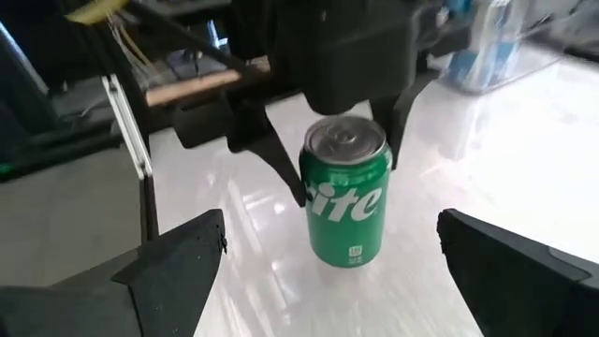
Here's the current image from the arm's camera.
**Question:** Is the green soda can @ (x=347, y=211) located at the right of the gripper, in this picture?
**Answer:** Yes.

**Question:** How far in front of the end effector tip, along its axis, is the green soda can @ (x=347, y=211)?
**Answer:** Along where the gripper points, the separation between its tips and the green soda can @ (x=347, y=211) is 0.086 metres.

